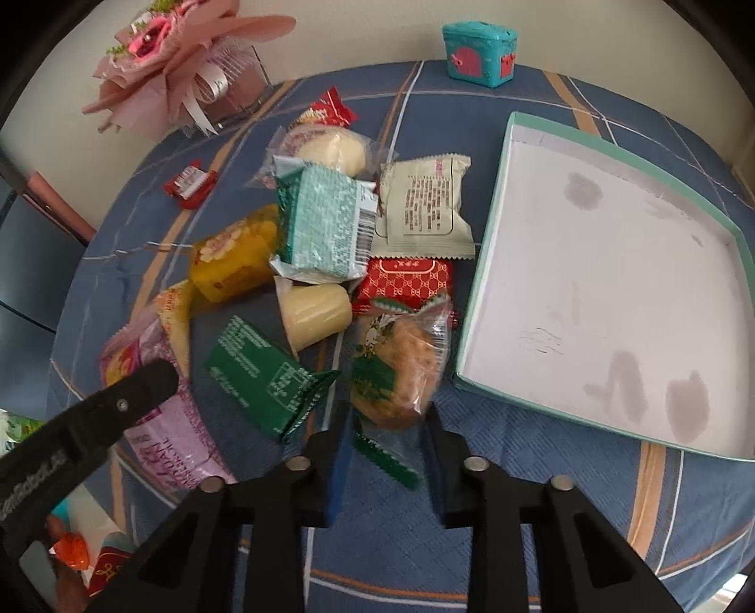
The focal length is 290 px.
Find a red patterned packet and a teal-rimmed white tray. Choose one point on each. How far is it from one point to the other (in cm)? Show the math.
Red patterned packet: at (406, 283), depth ~ 15.9 cm
Teal-rimmed white tray: at (609, 293), depth ~ 14.2 cm
Gap across the image ~ 13.1 cm
Depth gap = 15.9 - 14.2 = 1.7 cm
Total distance = sqrt(gap across the image**2 + depth gap**2) = sqrt(13.1**2 + 1.7**2) = 13.2 cm
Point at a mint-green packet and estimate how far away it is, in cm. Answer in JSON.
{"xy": [326, 227], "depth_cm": 13.9}
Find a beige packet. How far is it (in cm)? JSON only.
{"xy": [425, 208], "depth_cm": 15.5}
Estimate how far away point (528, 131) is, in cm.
18.2
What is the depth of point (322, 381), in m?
0.143
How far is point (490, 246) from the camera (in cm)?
15.0
